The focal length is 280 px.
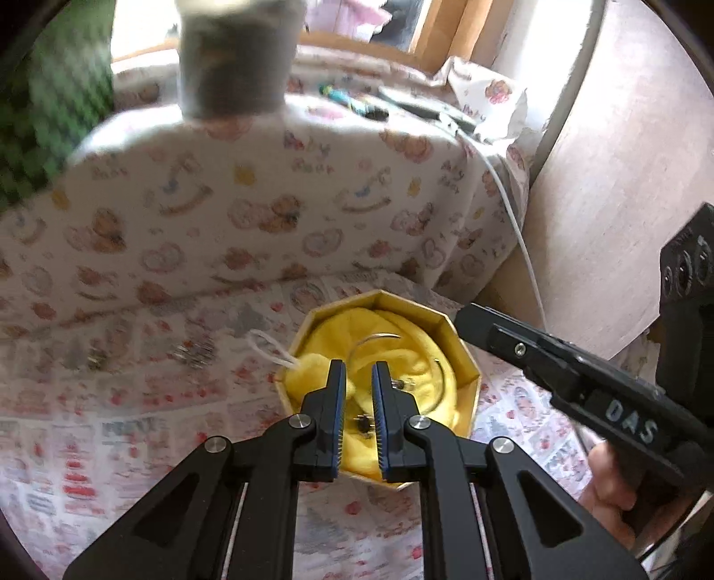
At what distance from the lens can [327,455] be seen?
2.63 inches

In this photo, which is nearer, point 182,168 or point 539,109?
point 182,168

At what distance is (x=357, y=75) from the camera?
0.659ft

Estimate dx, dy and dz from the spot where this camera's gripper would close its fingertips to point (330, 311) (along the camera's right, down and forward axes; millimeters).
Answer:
(-15, -26, 44)

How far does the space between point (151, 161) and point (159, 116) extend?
0.140 ft

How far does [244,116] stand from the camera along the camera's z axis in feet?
0.417

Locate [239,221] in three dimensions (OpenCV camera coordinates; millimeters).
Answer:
(-80, -53, 173)

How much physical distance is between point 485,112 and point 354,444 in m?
0.328

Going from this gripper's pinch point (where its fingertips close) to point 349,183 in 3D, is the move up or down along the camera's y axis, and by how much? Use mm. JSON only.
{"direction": "up", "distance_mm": 113}

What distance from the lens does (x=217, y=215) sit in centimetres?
16.0

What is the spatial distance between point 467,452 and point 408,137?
0.610ft

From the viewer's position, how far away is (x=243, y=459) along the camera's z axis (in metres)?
0.062

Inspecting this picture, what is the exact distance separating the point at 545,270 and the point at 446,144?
17.9 centimetres

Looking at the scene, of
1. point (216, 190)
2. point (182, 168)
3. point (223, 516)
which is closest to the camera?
point (223, 516)

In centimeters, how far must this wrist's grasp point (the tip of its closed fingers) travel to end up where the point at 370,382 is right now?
4.9

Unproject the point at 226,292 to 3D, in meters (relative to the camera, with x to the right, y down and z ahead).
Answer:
(-0.110, -0.005, 0.216)

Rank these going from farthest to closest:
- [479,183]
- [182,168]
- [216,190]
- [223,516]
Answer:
[479,183], [216,190], [182,168], [223,516]

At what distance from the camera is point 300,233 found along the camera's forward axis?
206 mm

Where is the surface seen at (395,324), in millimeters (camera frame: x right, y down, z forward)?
(28, 18, 191)

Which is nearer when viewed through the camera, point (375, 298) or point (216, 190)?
point (216, 190)

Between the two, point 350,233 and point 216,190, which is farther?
point 350,233

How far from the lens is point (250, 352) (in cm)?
19.2

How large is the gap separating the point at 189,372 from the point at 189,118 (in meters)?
0.170

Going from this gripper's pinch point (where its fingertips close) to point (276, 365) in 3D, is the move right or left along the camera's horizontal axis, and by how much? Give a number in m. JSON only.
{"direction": "left", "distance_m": 0.057}

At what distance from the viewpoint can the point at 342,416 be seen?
83mm

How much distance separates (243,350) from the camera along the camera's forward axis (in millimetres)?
191

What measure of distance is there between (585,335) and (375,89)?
331 millimetres
